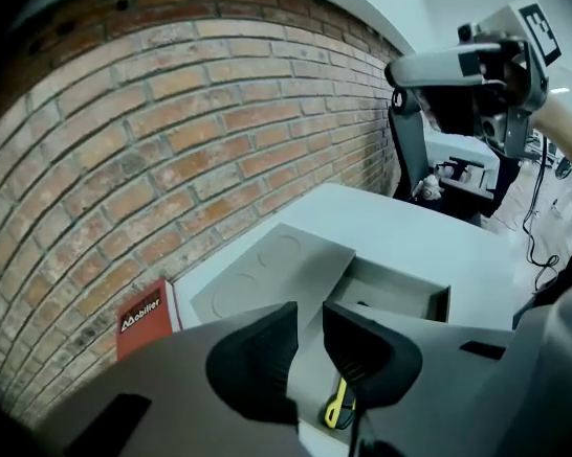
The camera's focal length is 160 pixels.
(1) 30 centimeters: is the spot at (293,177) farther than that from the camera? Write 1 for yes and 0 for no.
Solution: 1
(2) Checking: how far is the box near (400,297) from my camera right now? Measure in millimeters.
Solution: Around 196 millimeters.
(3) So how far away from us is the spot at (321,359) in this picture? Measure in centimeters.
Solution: The camera is 17.2 centimeters from the spot at (321,359).
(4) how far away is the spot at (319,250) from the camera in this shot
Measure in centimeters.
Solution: 26.2 centimeters or so.
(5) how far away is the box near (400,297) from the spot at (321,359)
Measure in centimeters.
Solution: Around 15.1 centimeters.
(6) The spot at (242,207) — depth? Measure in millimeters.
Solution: 408 millimeters or so.
